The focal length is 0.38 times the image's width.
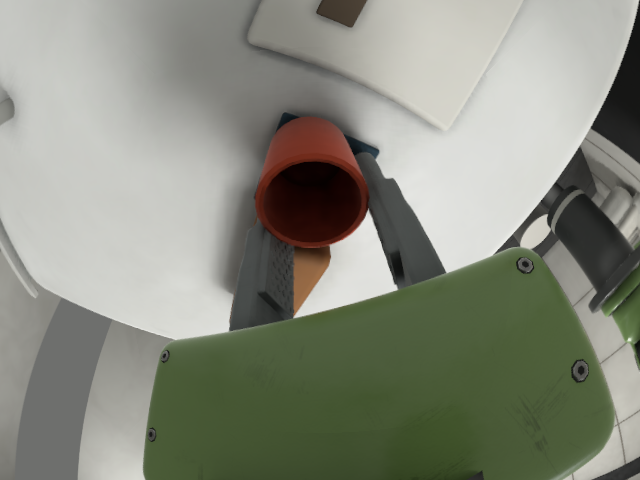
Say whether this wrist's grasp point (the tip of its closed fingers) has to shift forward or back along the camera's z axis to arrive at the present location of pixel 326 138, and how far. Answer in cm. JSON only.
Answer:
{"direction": "back", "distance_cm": 5.0}

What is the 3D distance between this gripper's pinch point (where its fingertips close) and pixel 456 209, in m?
0.112

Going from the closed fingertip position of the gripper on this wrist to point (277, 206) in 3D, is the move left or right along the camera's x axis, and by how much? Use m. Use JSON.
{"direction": "left", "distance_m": 0.019}

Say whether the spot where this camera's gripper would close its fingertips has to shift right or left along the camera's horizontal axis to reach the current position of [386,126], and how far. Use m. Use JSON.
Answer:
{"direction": "right", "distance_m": 0.038}

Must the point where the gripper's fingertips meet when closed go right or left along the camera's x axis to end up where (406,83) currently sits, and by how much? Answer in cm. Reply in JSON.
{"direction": "right", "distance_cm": 4.4}

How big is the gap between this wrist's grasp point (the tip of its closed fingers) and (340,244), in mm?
64

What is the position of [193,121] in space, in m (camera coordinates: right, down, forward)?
(-0.071, -0.067, 0.115)

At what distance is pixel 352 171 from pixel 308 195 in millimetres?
54

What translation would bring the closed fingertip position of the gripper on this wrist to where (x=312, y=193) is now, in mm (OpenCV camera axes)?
(-4, 12, -7)

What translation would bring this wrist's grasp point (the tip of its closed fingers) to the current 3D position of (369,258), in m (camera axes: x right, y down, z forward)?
(0.041, 0.053, 0.060)

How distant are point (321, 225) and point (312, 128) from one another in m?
0.044

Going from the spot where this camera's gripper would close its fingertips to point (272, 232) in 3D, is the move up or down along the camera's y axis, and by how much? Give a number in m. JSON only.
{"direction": "down", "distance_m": 0.034}

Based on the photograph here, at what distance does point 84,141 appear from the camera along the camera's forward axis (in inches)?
4.13

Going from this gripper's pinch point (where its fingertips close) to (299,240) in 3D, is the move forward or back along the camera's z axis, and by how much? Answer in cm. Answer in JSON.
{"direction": "back", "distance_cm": 3.6}

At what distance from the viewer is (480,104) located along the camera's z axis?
0.373ft

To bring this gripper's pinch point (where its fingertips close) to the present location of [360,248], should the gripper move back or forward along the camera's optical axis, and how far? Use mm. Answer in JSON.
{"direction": "forward", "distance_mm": 51}

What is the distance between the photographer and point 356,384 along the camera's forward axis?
0.037 m

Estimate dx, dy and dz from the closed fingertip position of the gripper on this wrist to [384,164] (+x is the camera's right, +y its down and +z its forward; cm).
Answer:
(4.0, -0.9, 0.2)

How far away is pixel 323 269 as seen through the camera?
5.77 inches

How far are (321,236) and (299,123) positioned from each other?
0.054 meters
